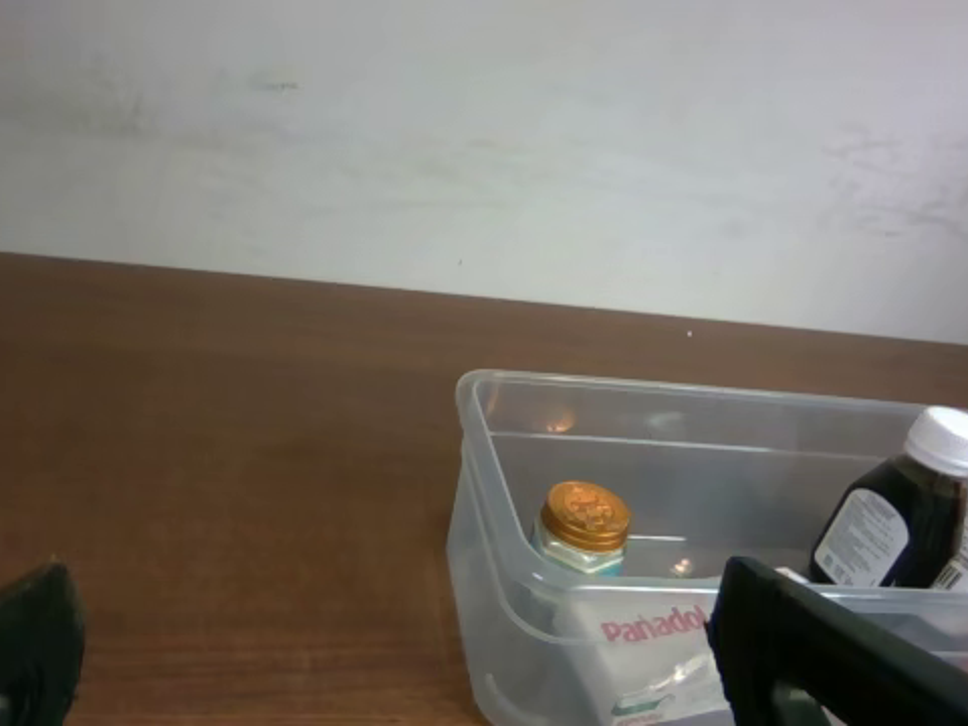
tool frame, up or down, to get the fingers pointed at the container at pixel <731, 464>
Down
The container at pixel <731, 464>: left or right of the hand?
Right
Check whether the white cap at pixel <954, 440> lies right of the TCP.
Yes
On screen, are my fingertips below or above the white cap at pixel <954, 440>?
Below
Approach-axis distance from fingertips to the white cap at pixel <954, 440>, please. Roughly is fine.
~18 centimetres
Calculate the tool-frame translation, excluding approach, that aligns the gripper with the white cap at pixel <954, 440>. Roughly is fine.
Right 25 centimetres, down 9 centimetres
